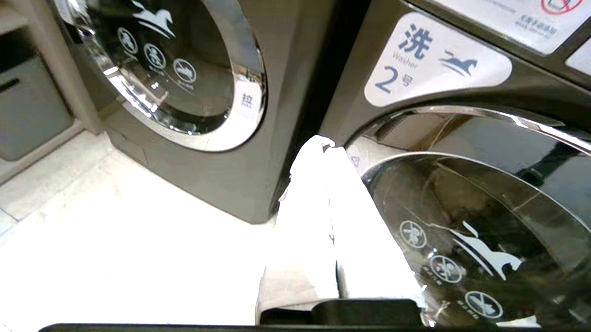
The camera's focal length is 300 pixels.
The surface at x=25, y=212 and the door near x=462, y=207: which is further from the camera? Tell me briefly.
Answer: The surface at x=25, y=212 is further.
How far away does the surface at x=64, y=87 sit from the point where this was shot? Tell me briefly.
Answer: Roughly 103.5 cm.
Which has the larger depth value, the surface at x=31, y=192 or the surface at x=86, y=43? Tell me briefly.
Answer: My answer is the surface at x=31, y=192.
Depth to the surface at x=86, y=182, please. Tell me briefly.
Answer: It's 109.8 cm away.
